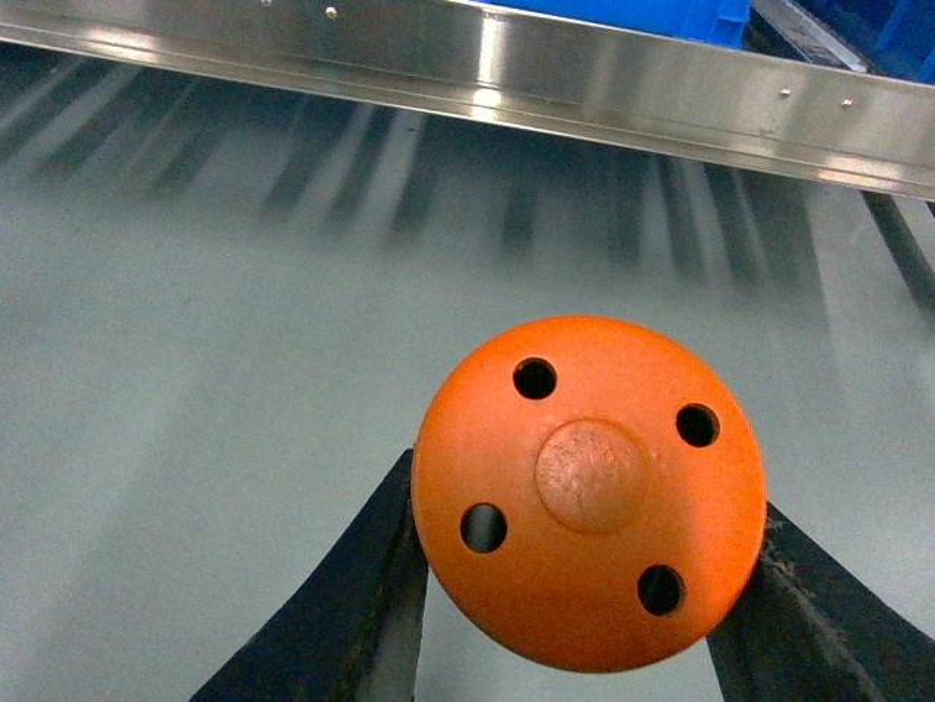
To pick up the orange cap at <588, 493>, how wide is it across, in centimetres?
Best guess: 4 centimetres.
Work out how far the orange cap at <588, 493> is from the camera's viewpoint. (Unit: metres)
About 0.07 metres.
